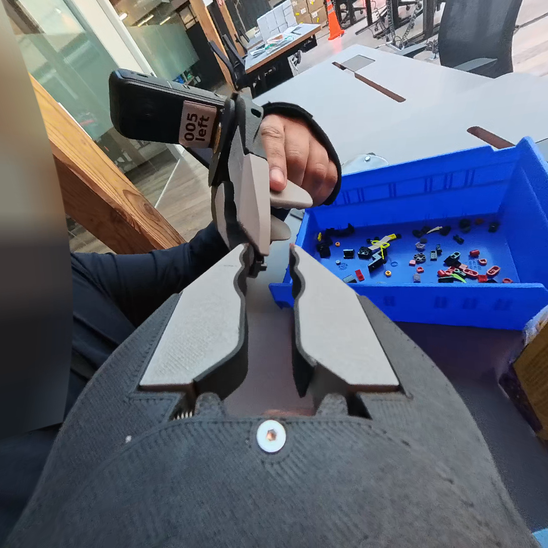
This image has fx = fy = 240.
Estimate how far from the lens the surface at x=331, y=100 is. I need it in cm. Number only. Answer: 95.4
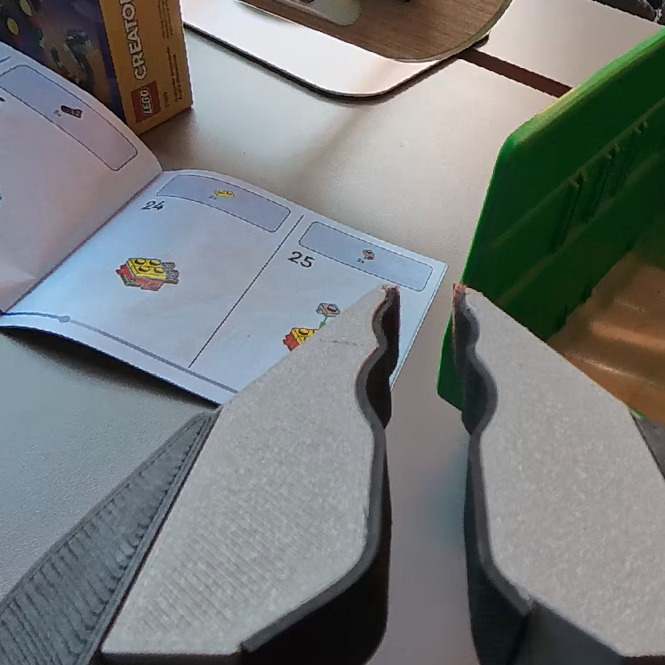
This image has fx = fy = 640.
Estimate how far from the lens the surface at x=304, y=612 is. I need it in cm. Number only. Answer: 6.7
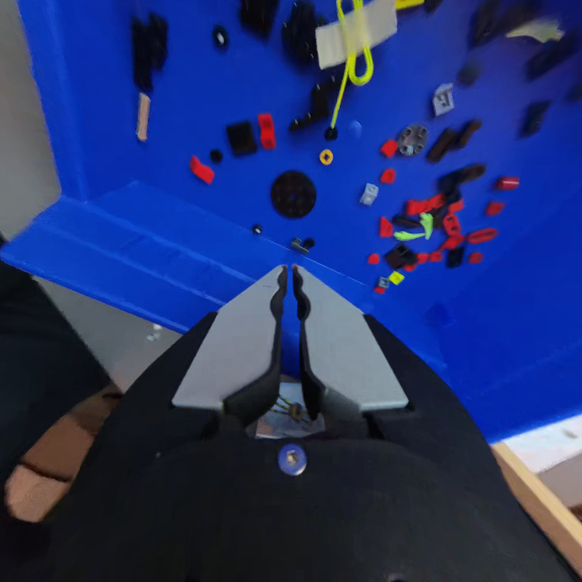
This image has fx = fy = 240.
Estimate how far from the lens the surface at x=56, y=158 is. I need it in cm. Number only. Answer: 13.7
